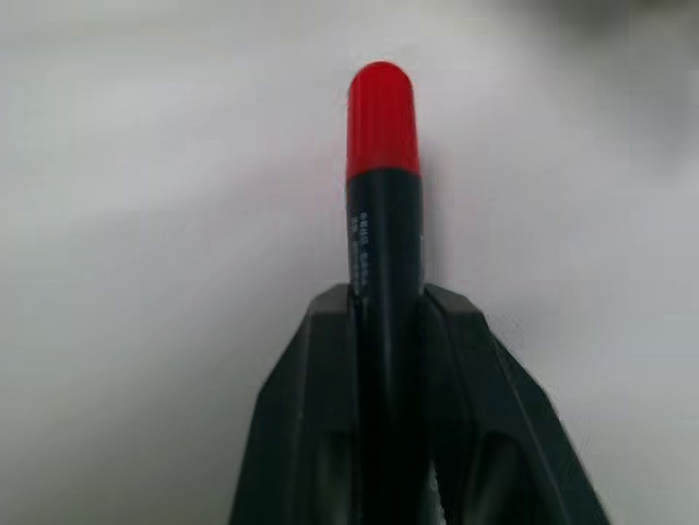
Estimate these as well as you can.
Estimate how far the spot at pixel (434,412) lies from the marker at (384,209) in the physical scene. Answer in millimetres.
40 millimeters
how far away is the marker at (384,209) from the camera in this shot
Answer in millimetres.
88 millimeters
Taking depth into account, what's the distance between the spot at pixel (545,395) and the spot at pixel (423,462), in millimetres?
25 millimeters
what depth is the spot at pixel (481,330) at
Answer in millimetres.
70 millimeters
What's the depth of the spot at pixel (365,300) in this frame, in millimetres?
84 millimeters
